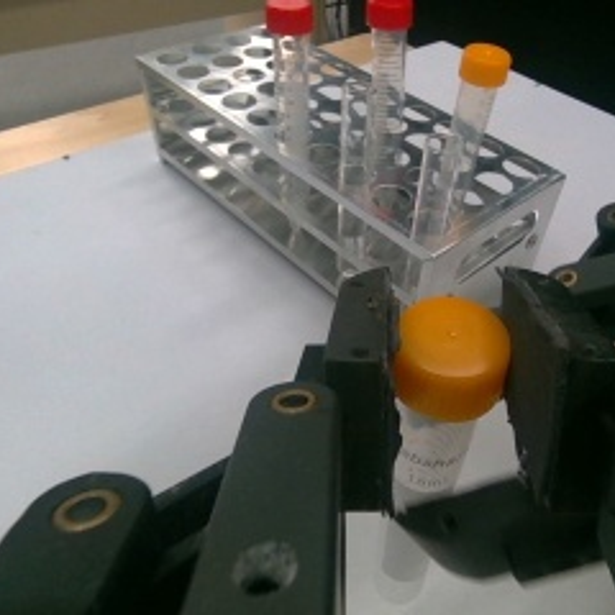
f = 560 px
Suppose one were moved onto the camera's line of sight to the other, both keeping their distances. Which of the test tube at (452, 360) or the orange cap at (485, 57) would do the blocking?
the test tube
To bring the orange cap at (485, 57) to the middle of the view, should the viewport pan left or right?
right
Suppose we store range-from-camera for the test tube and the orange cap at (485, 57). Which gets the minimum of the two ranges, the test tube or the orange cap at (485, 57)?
the test tube
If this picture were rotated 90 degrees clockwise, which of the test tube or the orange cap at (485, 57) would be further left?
the test tube
